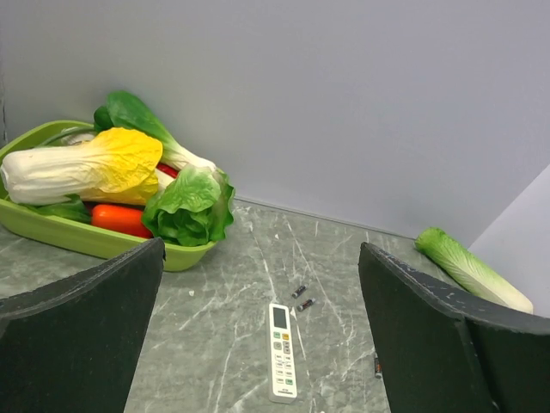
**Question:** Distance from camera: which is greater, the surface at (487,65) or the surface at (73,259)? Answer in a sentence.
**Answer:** The surface at (487,65) is more distant.

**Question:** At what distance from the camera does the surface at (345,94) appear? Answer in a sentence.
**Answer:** It's 69 centimetres away.

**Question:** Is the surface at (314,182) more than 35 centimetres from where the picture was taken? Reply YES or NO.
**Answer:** YES

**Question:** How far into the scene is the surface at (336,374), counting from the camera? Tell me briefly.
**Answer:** Depth: 52 centimetres.

